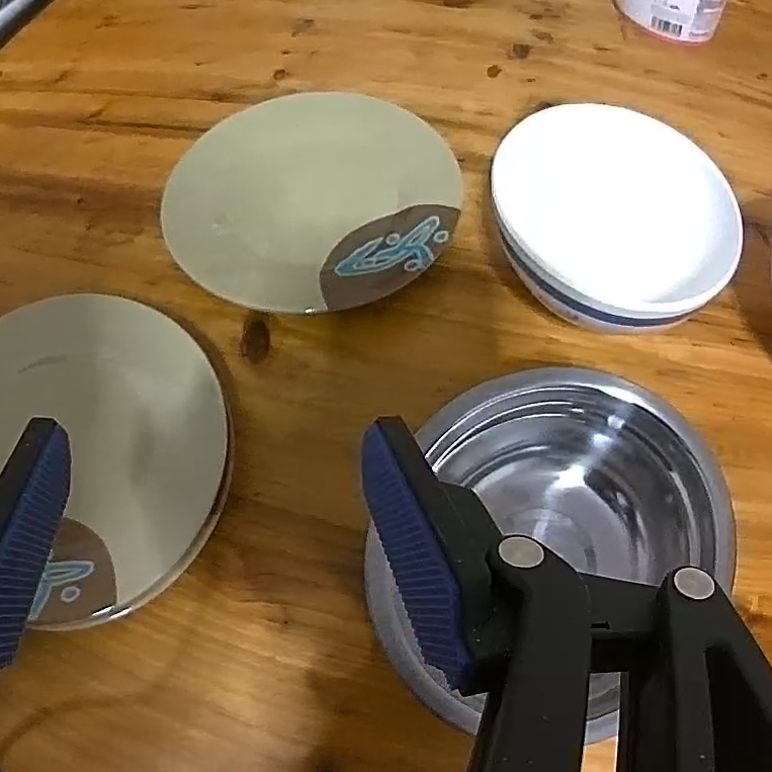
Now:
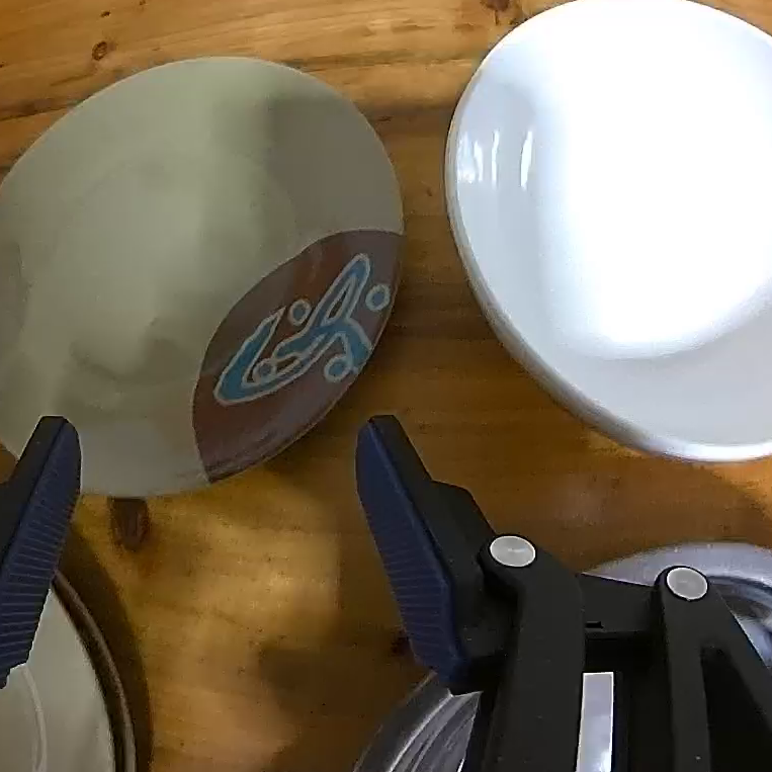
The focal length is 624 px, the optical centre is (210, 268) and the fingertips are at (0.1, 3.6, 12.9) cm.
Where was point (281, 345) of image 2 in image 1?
[380, 252]
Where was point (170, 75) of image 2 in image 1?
[339, 98]
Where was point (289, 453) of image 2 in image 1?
[377, 306]
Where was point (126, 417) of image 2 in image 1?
[275, 274]
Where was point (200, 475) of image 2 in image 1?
[323, 306]
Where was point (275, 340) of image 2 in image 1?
[377, 250]
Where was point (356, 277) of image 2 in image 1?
[430, 226]
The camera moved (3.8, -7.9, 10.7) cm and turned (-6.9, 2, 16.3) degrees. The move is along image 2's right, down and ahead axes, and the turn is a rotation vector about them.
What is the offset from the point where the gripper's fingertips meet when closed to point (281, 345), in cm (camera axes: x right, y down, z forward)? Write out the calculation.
Match in image 1: (380, 252)
Lens distortion: small
Without the rotation = (380, 252) rotated by (6.9, -2, -16.3) degrees = (337, 133)
Parallax in y = 133 - 345 = -212 px
Pixels from centre = 133 - 268 = -135 px
Depth = (focal length × move down - pixels from centre × move ahead) / parallax = (624 × (-7.9) - (-135) × 10.7) / (-212) = (-4929.6 - (-1444.5)) / (-212) = -3485.1 / (-212) = 16.4 cm
Right of the camera = (x - centre x) × depth / focal length = (281 - 210) × 16.4 / 624 = 1.9 cm
Down from the camera = (y - centre y) × depth / focal length = (345 - 268) × 16.4 / 624 = 2.0 cm
From the fingertips = (right, down, depth) - fingertips = (1.9, 2.0, 16.4) - (0.1, 3.6, 12.9) = (1.8, -1.6, 3.5) cm
Is that point where the fingertips would close? no
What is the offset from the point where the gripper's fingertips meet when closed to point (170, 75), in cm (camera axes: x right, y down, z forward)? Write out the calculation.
Match in image 1: (339, 98)
Lens distortion: small
Without the rotation = (339, 98) rotated by (6.9, -2, -16.3) degrees = (256, -12)
Parallax in y = -12 - 75 = -87 px
Pixels from centre = -12 - 268 = -280 px
Depth = (focal length × move down - pixels from centre × move ahead) / parallax = (624 × (-7.9) - (-280) × 10.7) / (-87) = (-4929.6 - (-2996)) / (-87) = -1933.6 / (-87) = 22.2 cm
Right of the camera ≈ -1.5 cm
Down from the camera ≈ -7.1 cm
From the fingertips = (right, down, depth) - fingertips = (-1.5, -7.1, 22.2) - (0.1, 3.6, 12.9) = (-1.6, -10.7, 9.3) cm
Is that point where the fingertips would close? no
